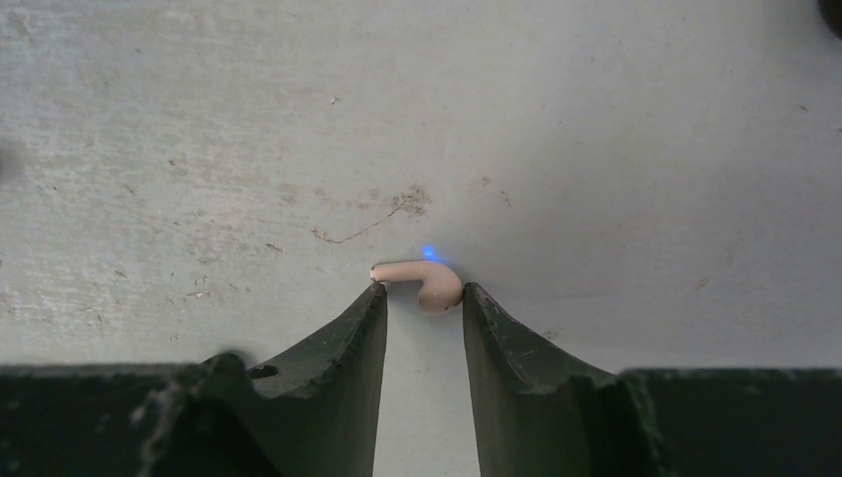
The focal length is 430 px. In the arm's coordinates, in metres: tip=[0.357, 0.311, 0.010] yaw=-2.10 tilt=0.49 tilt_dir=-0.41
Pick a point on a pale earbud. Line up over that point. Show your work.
Pale earbud: pixel (425, 283)
Where the gripper would land: (422, 289)
Error right in the picture ≈ 0.000 m
Error up in the picture ≈ 0.001 m
Picture right, in the arm's axes = (cos(yaw), sin(yaw)) = (cos(-2.10), sin(-2.10)) = (-0.505, -0.863)
Picture up, in the arm's axes = (-sin(yaw), cos(yaw)) = (0.863, -0.505)
Move = error right * picture right + error up * picture up = 0.000 * (-0.505, -0.863) + 0.001 * (0.863, -0.505) = (0.001, -0.001) m
Goal = tip + move = (0.357, 0.311) + (0.001, -0.001) = (0.358, 0.310) m
Distance to move = sqrt(0.001^2 + (-0.001)^2) = 0.001 m
Already lined up (within 0.02 m)? 0.001 < 0.02, so yes
